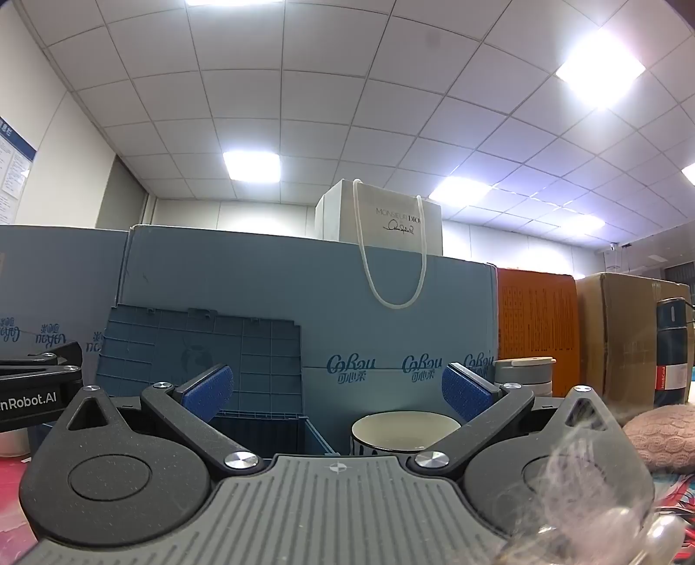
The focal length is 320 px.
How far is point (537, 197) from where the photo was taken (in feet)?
10.954

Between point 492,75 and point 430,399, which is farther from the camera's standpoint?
point 492,75

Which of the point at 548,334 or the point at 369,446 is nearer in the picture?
the point at 369,446

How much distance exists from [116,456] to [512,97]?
2.682m

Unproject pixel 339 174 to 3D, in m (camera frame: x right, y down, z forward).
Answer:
(0.038, -1.229, 3.350)

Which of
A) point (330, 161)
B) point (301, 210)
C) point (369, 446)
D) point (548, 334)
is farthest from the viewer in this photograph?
point (301, 210)

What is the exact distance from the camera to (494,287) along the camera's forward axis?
40.8 centimetres

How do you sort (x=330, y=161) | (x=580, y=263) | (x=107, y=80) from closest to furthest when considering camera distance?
(x=107, y=80) → (x=330, y=161) → (x=580, y=263)

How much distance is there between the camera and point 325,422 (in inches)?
12.64

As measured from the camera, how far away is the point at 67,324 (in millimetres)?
288

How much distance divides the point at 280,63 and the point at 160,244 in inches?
82.13

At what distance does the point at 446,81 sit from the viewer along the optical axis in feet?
6.038

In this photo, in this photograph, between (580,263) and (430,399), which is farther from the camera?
(580,263)

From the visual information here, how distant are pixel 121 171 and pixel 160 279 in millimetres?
3665

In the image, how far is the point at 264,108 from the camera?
226.9 centimetres

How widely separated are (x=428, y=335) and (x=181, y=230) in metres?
0.302

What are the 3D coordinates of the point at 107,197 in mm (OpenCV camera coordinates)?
(-2401, -958, 2708)

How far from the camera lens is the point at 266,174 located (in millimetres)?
3379

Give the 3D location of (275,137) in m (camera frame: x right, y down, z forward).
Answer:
(-0.545, -1.372, 2.681)

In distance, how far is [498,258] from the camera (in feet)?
14.072

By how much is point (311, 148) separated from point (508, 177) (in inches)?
83.02

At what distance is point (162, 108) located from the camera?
6.963ft

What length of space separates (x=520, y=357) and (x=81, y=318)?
0.601 meters
